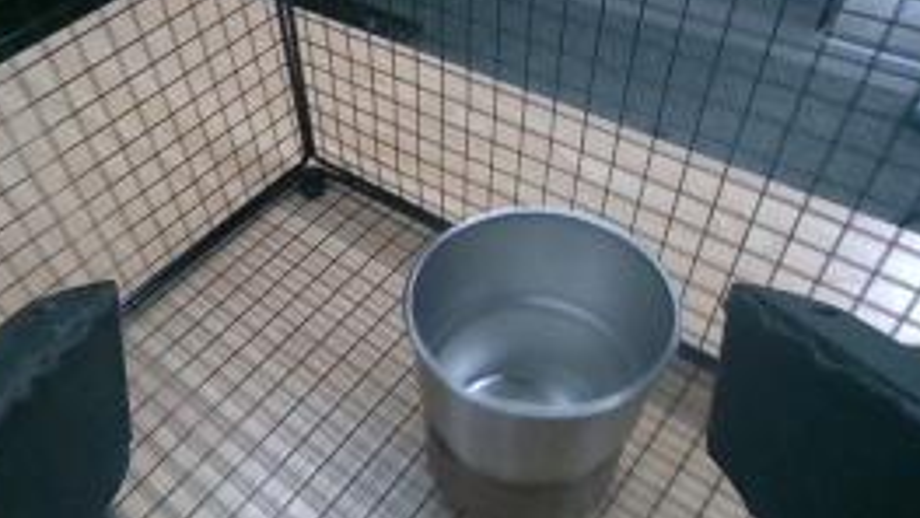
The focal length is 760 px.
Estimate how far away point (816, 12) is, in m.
1.422
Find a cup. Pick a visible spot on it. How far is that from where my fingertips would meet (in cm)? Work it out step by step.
Where the fingertips would meet: pixel (412, 323), depth ≈ 11.2 cm
Cup: pixel (540, 337), depth ≈ 28.5 cm
Forward = object depth - fingertip depth = 28.5 - 11.2 = 17.3 cm
Right of the fingertips ≈ 6.2 cm
Down from the fingertips ≈ 1.6 cm
Total distance = sqrt(forward^2 + right^2 + down^2) = sqrt(17.3^2 + 6.2^2 + 1.6^2) = 18.4 cm
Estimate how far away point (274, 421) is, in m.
0.308
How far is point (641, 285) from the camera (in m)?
0.247
